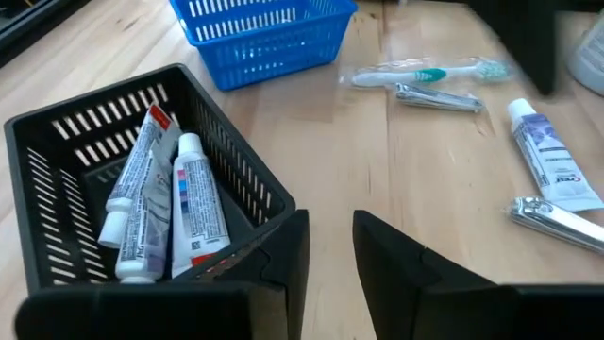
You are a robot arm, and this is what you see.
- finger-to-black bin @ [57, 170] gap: 19.0 centimetres
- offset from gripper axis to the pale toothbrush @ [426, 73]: 10.6 centimetres right, 4.6 centimetres up
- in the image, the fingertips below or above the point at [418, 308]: above
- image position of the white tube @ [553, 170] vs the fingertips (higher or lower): higher
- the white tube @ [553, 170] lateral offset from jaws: 16.9 centimetres right
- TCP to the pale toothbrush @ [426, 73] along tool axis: 21.2 centimetres
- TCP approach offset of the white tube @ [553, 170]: 11.0 centimetres
